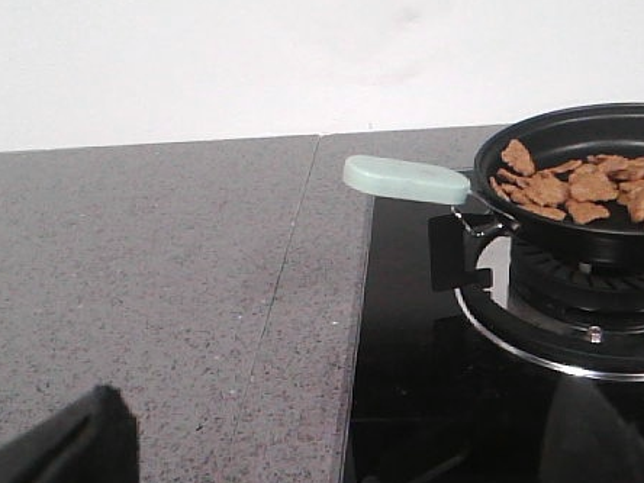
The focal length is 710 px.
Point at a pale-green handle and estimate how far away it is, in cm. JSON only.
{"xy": [396, 179], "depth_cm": 33.3}
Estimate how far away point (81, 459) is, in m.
0.089
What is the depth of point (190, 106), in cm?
68.1
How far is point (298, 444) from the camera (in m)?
0.358
